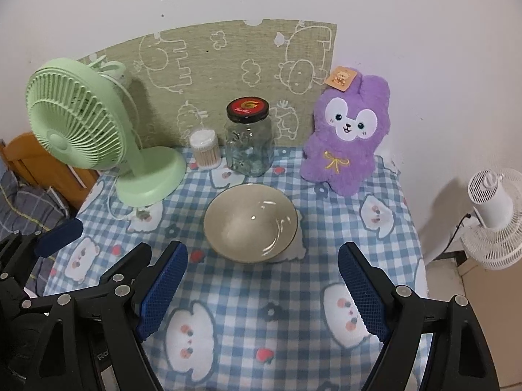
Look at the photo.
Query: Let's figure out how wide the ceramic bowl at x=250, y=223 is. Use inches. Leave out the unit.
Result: 5.0
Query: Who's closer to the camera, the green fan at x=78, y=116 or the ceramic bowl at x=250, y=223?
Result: green fan
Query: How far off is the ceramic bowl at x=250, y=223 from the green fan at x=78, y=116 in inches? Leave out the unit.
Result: 11.5
